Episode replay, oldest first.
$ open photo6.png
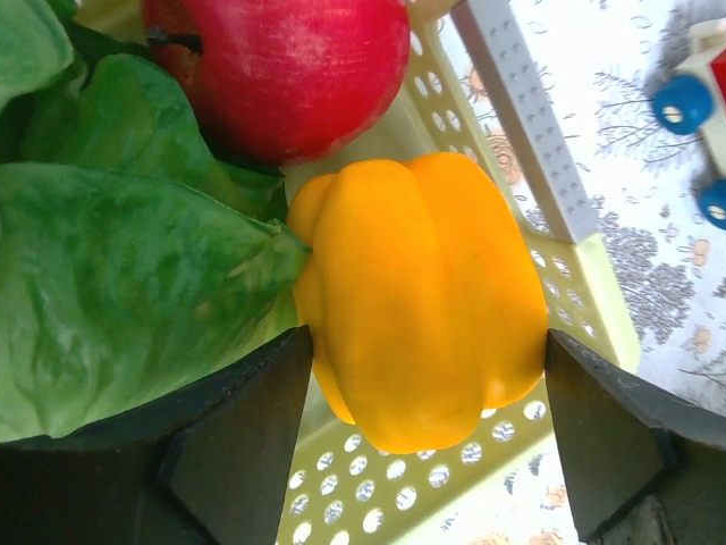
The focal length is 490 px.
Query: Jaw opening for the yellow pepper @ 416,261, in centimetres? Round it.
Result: My estimate is 7 centimeters.
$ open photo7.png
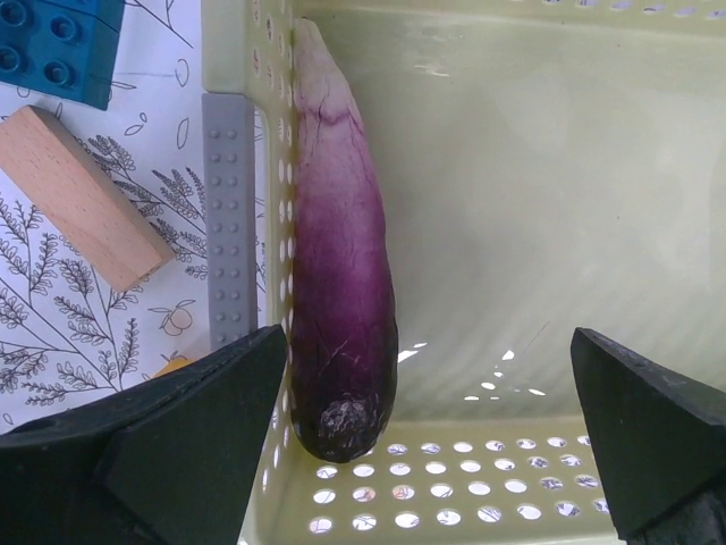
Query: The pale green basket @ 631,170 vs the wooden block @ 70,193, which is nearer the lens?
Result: Should be the wooden block.
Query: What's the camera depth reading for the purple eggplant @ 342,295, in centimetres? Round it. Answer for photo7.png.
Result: 19 centimeters, roughly.
